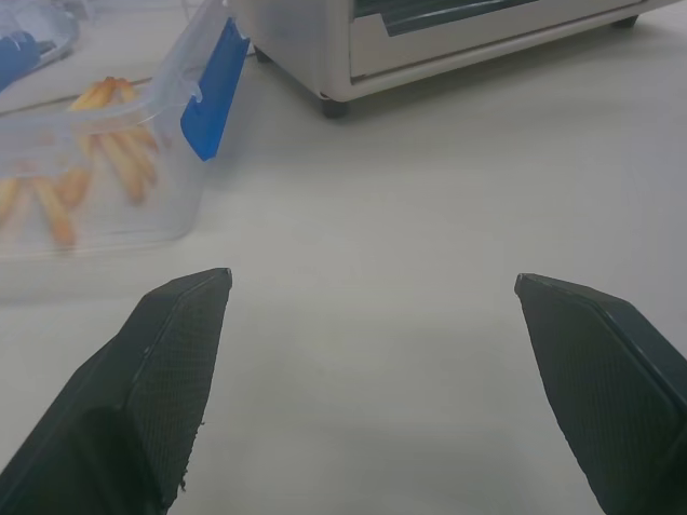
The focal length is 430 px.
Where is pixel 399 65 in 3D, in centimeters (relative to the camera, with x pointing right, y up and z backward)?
(3.1, 10.9, -24.0)

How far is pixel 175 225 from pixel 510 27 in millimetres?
226

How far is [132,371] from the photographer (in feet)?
0.200

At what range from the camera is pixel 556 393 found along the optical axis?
3.26 inches

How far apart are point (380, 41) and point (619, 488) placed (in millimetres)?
223

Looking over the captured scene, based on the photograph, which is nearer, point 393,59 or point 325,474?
point 325,474

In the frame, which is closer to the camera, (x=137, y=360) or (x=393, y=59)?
(x=137, y=360)

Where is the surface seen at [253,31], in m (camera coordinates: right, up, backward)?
(-0.066, 0.165, -0.309)

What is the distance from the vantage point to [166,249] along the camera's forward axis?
19.0 cm

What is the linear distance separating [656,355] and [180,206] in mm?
185

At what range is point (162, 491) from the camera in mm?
65

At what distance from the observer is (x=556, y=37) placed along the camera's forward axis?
0.912 feet

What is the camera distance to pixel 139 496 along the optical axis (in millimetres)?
63

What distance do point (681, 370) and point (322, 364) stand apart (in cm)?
9.3

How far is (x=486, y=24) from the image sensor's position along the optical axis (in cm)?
24.8

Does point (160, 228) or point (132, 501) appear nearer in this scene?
point (132, 501)

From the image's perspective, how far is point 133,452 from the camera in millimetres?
60

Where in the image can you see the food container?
[102, 173]
